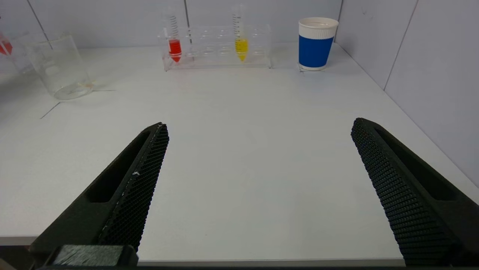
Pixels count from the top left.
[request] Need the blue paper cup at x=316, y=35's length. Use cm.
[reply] 10.9
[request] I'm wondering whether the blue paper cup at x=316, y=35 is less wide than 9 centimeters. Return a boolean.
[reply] true
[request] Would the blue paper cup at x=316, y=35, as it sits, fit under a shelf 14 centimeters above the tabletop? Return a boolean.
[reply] true
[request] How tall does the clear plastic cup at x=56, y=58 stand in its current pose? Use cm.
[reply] 10.4
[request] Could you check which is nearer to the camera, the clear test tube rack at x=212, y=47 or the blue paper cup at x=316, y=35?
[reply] blue paper cup
